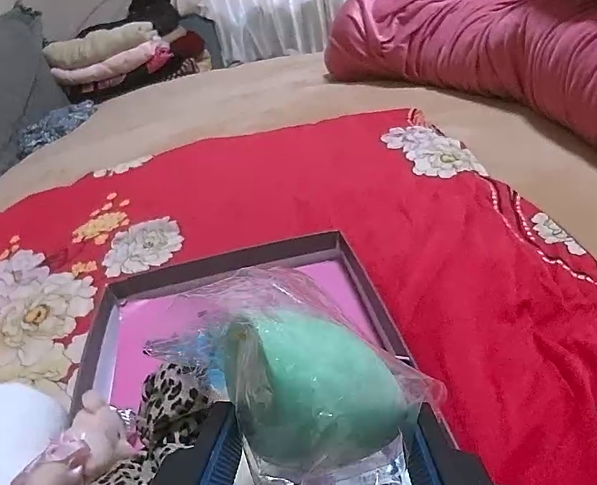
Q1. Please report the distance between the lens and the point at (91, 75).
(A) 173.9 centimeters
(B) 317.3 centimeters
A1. A

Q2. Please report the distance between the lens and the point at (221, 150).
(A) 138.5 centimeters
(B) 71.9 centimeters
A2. B

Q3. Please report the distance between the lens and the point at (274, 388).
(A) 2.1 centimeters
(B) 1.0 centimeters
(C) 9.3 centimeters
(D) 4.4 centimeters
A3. C

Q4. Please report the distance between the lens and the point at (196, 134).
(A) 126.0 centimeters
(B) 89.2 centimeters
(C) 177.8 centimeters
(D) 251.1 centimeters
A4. B

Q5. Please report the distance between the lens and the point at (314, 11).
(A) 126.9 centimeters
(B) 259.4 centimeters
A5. B

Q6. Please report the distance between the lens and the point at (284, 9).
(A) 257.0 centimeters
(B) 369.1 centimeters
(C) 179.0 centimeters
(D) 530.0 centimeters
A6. A

